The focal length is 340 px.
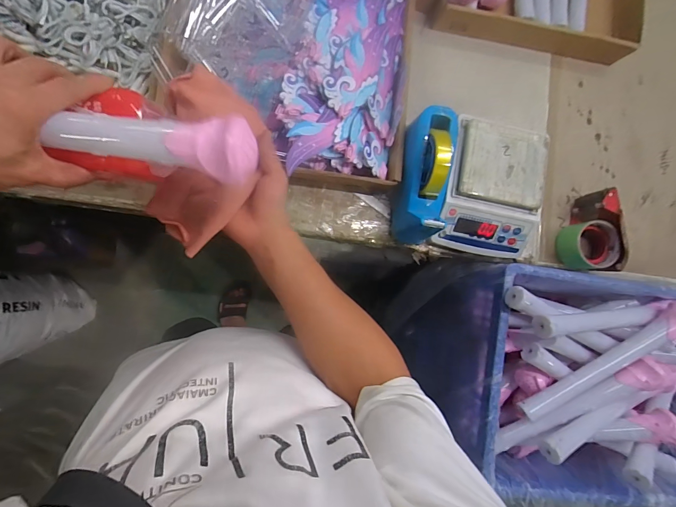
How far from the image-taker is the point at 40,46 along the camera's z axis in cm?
49.2

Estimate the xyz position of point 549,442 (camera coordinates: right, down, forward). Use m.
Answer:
(0.313, 0.280, 0.504)

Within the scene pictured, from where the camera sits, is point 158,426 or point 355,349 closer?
point 158,426

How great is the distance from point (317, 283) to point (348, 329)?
0.058m

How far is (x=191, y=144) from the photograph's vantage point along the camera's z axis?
26.1 centimetres

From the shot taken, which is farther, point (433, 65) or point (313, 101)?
point (433, 65)

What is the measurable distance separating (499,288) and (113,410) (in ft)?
1.715

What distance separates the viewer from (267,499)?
0.618ft

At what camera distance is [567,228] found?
2.097 feet

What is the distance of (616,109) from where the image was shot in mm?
684

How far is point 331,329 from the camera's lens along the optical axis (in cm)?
34.1

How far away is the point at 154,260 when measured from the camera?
3.835 ft

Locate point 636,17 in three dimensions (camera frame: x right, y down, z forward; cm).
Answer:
(57.1, -45.1, 65.0)

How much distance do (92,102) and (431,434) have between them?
1.277 ft

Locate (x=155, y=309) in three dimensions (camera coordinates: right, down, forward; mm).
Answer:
(-642, 197, 1194)

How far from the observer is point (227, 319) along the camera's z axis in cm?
117.3

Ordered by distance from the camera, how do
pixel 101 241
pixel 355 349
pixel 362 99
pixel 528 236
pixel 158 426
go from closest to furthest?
pixel 158 426, pixel 355 349, pixel 362 99, pixel 528 236, pixel 101 241

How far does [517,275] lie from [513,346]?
5.50 inches

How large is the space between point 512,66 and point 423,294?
49.0cm

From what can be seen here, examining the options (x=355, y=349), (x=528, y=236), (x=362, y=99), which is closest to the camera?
(x=355, y=349)

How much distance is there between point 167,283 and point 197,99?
1008 millimetres

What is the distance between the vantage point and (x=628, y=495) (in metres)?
0.558
